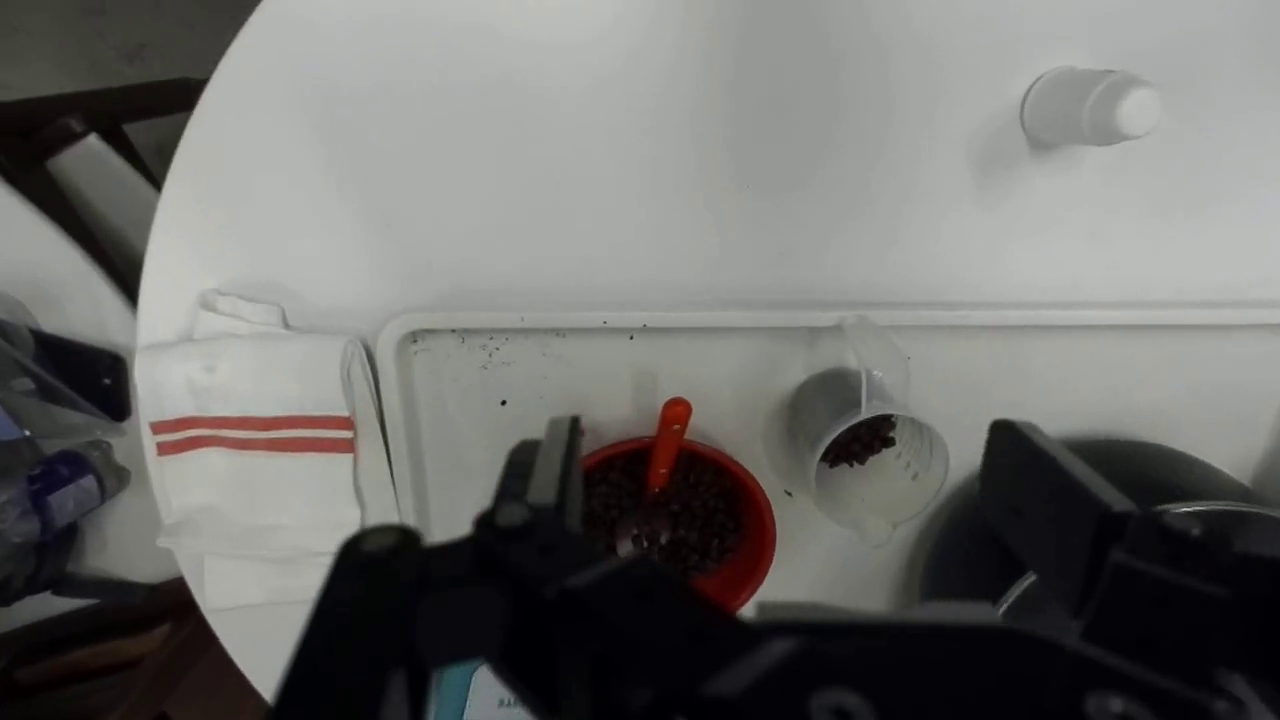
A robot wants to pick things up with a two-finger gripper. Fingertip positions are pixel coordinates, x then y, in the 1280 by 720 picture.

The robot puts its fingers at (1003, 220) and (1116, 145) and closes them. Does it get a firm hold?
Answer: No

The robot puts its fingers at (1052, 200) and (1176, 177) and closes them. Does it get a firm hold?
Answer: No

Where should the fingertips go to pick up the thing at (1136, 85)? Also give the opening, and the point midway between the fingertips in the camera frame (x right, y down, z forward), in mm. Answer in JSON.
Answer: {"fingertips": [[1039, 151], [1149, 58]], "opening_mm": 72, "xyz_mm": [254, -142, 410]}

